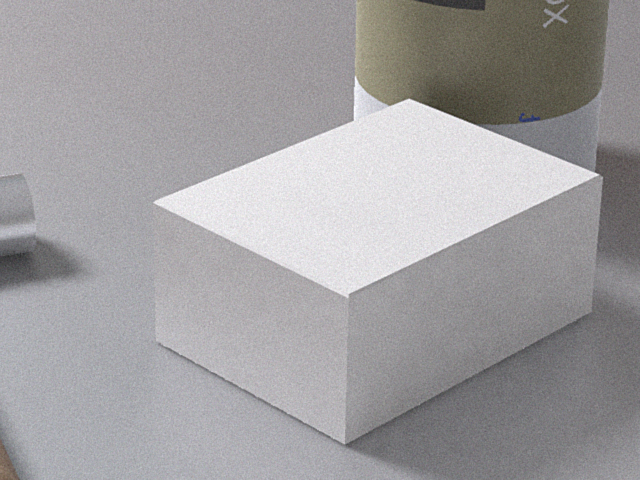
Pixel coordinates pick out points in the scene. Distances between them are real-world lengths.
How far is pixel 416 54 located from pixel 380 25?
0.058 feet

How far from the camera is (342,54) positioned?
88.2cm

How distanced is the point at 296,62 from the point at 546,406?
27.5 centimetres

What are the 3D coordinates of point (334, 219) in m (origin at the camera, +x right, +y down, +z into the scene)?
(0.004, -0.006, 0.637)

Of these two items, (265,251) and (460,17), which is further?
(460,17)

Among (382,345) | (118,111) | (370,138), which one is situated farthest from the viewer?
(118,111)

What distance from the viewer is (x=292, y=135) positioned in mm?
810

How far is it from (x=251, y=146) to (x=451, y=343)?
0.186 meters

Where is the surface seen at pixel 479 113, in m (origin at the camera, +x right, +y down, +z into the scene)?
(0.054, -0.043, 0.722)

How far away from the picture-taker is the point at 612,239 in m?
0.738

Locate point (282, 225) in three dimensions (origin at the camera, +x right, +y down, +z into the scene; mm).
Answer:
(-11, -4, 633)

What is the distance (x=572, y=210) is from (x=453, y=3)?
8.9cm

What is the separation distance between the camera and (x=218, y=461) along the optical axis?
0.610 meters

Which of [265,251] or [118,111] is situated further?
[118,111]

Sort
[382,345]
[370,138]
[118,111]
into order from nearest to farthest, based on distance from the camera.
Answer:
1. [382,345]
2. [370,138]
3. [118,111]

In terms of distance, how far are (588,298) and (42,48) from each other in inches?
11.69

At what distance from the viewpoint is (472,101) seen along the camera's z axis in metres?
0.720

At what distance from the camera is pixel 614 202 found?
2.505 ft

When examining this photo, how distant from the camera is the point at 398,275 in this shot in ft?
1.998

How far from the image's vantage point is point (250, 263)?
622 millimetres

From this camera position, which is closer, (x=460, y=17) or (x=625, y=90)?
(x=460, y=17)

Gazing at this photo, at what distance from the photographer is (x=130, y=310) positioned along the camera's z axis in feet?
2.256

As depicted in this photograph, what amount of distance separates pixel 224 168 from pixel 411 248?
0.575 ft
